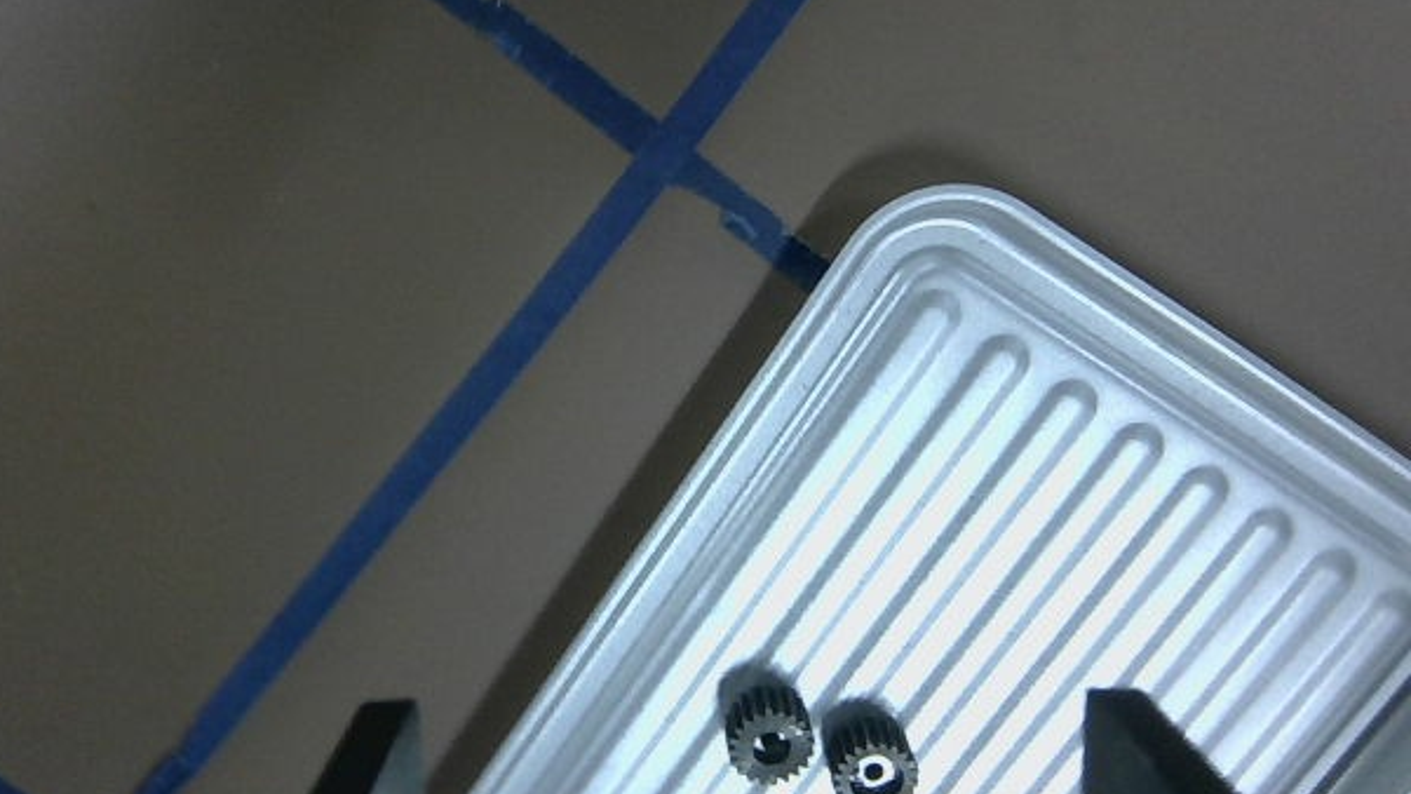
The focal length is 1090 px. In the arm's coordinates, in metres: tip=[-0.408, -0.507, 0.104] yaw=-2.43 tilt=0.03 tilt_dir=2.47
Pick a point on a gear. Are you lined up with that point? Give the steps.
Gear: pixel (766, 727)
Spot straight below the gripper: (711, 501)
Offset right in the image ≈ 0.011 m
Offset up in the image ≈ -0.054 m
Image right, in the arm's axes = (cos(yaw), sin(yaw)) = (cos(-2.43), sin(-2.43)) = (-0.757, -0.653)
Image up, in the arm's axes = (-sin(yaw), cos(yaw)) = (0.653, -0.757)
Move = offset right × image right + offset up × image up = 0.011 × (-0.757, -0.653) + (-0.054) × (0.653, -0.757) = (-0.044, 0.034) m
Target = tip + move = (-0.408, -0.507) + (-0.044, 0.034) = (-0.452, -0.473) m
Length of the move = √((-0.044)² + 0.034²) = 0.056 m
Lined up (within 0.02 m)? 0.056 ≥ 0.02, so no
